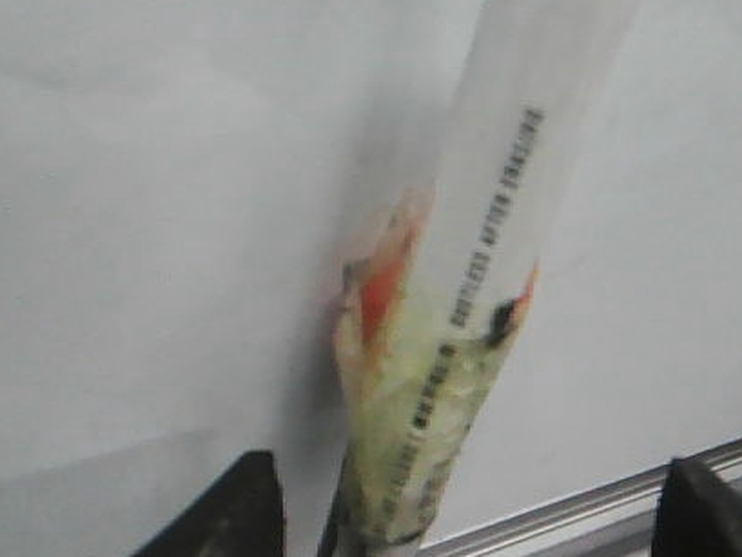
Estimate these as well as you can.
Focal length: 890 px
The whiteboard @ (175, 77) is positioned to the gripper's left.
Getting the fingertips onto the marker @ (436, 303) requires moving 0.4 cm left, 3.0 cm up and 0.1 cm forward.
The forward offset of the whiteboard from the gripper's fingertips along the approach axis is 0.5 cm.
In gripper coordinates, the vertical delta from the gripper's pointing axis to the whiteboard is 5.6 cm up.
